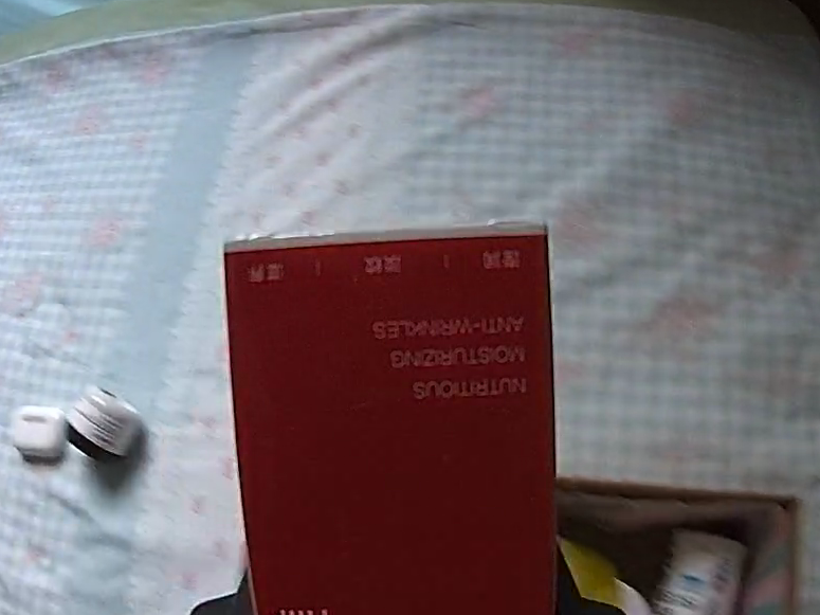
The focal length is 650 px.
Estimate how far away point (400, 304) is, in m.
0.08
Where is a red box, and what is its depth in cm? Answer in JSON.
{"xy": [393, 383], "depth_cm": 7.7}
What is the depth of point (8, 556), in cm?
49.9
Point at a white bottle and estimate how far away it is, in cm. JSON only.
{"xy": [693, 603], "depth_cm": 35.1}
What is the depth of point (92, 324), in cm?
55.2
